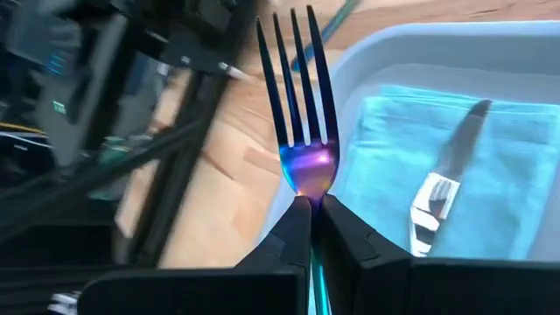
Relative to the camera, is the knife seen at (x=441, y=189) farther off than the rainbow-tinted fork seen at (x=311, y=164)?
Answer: Yes.
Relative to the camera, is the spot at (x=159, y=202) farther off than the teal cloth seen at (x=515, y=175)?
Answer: Yes.
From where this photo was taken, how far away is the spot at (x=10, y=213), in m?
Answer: About 0.266 meters.
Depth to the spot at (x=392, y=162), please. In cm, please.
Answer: About 20.3 centimeters.
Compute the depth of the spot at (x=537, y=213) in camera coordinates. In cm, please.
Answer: About 15.1 centimeters.
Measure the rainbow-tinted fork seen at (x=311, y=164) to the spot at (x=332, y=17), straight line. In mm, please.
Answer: About 229 millimeters.
